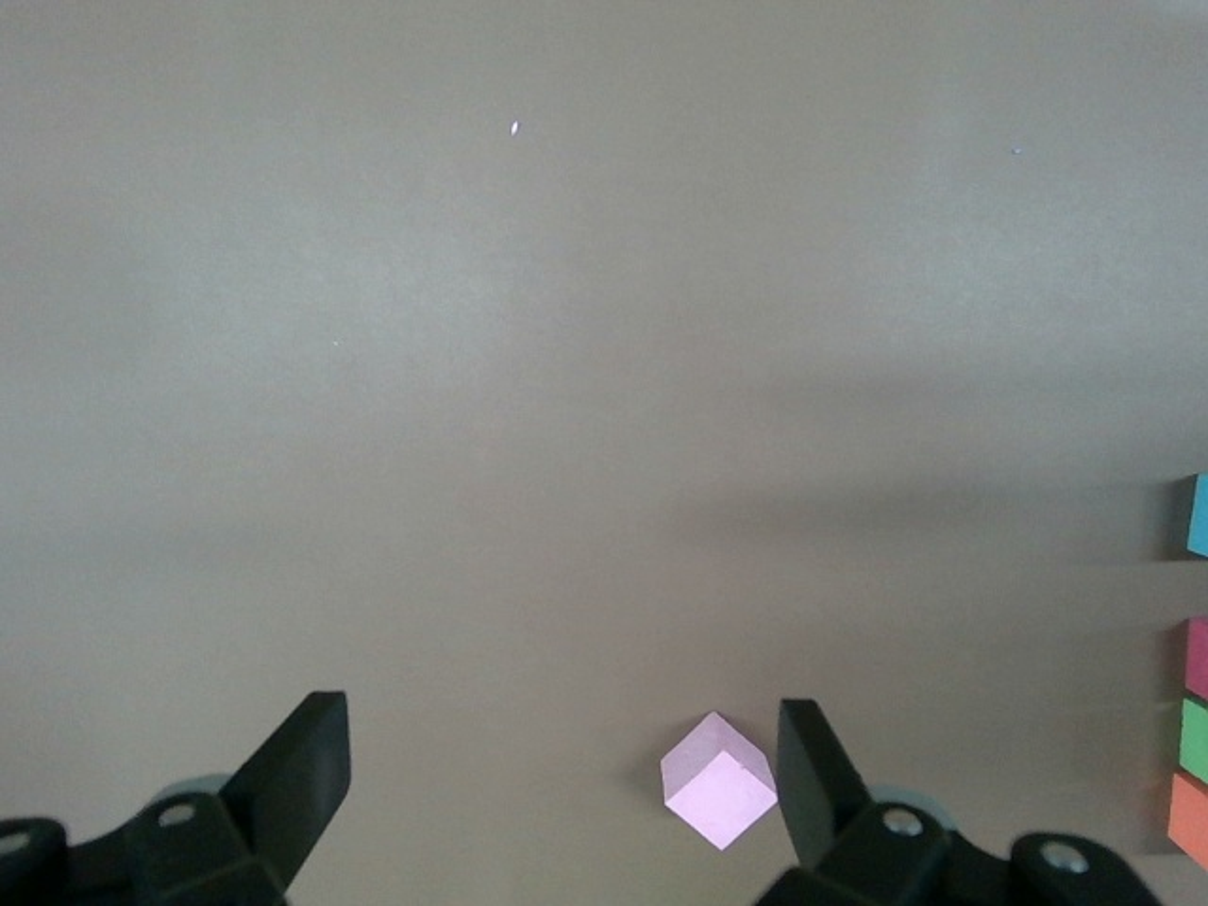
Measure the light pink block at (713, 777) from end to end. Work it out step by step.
True size ≈ 7.9 cm
Endpoints: (679, 743), (755, 819)
Apparent size = √((755 − 679)² + (819 − 743)²) = 107 px
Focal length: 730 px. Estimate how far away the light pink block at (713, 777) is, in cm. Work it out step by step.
Distance from the camera = focal length × true size / apparent size = 730 × 7.9 / 107 = 53.9 cm
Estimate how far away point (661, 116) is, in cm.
52.2
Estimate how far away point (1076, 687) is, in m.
0.590
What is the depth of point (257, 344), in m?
0.555
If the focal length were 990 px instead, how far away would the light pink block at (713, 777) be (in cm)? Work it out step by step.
Distance from the camera = focal length × true size / apparent size = 990 × 7.9 / 107 = 73.1 cm
